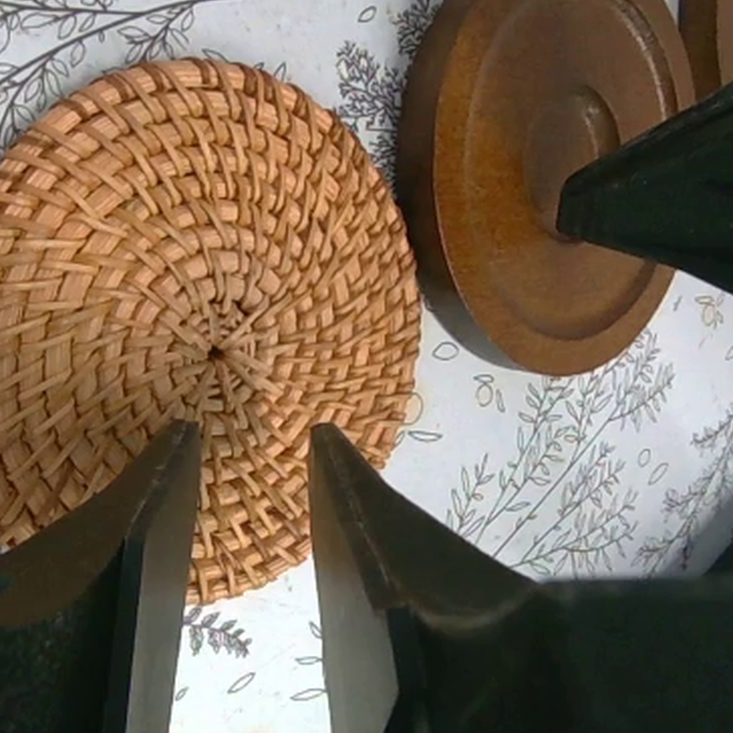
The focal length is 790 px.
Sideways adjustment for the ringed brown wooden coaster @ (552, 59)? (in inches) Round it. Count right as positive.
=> 3
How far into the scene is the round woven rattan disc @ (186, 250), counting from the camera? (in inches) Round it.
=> 6
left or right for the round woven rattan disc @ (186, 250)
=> left
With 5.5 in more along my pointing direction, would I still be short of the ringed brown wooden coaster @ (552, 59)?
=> No
